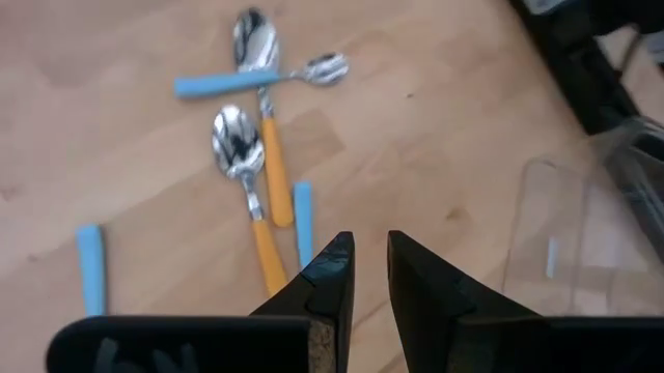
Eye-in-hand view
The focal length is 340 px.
1. A horizontal line sweeps up the photo from the bottom edge. Which of the light-blue handle at (205,86) or the orange handle at (275,166) does it touch first?
The orange handle
2. Annotating this image, I draw a line starting at the gripper and ending at the light-blue handle at (205,86). Does it head right or left?
Left
3. If y grows downward from the top of the photo, does the light-blue handle at (205,86) have a bigger y than the orange handle at (275,166)?
No
